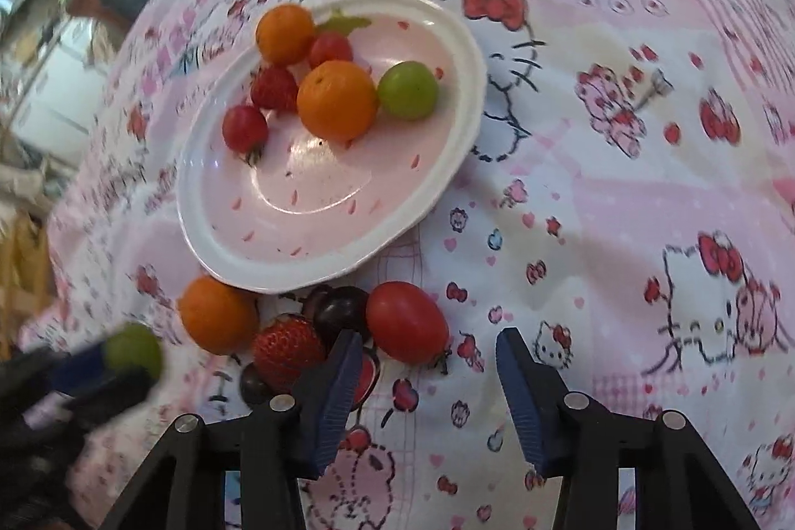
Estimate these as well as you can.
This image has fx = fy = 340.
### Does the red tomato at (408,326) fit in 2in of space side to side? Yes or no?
yes

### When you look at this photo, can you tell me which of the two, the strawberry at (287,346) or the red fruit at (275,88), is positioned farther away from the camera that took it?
the red fruit

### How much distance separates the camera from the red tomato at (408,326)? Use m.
0.124m

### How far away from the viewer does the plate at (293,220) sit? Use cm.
17.6cm

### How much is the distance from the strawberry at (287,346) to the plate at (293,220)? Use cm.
7.6cm

